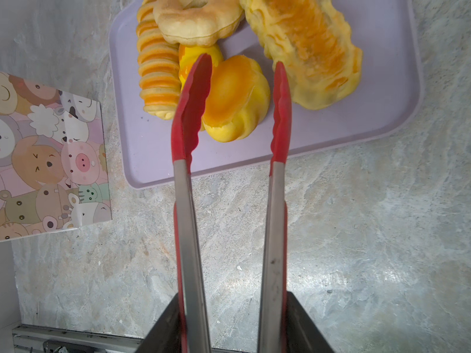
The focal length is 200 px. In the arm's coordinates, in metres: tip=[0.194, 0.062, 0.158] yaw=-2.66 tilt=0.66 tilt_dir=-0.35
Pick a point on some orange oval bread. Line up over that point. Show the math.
Orange oval bread: at (303, 32)
Where the gripper would land: (230, 304)
Error right in the image ≈ 0.021 m
Error up in the image ≈ 0.178 m
Image right, in the arm's axes = (cos(yaw), sin(yaw)) = (cos(-2.66), sin(-2.66)) = (-0.886, -0.463)
Image up, in the arm's axes = (-sin(yaw), cos(yaw)) = (0.463, -0.886)
Move = error right × image right + error up × image up = 0.021 × (-0.886, -0.463) + 0.178 × (0.463, -0.886) = (0.064, -0.167) m
New position = tip + move = (0.194, 0.062) + (0.064, -0.167) = (0.258, -0.105) m
Distance to move = √(0.064² + (-0.167)²) = 0.179 m
Already lined up (within 0.02 m)? 0.179 ≥ 0.02, so no
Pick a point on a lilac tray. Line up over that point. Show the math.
Lilac tray: at (368, 115)
Where the gripper would land: (230, 304)
Error right in the image ≈ 0.073 m
Error up in the image ≈ 0.116 m
Image right, in the arm's axes = (cos(yaw), sin(yaw)) = (cos(-2.66), sin(-2.66)) = (-0.886, -0.463)
Image up, in the arm's axes = (-sin(yaw), cos(yaw)) = (0.463, -0.886)
Move = error right × image right + error up × image up = 0.073 × (-0.886, -0.463) + 0.116 × (0.463, -0.886) = (-0.011, -0.137) m
New position = tip + move = (0.194, 0.062) + (-0.011, -0.137) = (0.183, -0.075) m
Distance to move = √((-0.011)² + (-0.137)²) = 0.137 m
Already lined up (within 0.02 m)? 0.137 ≥ 0.02, so no
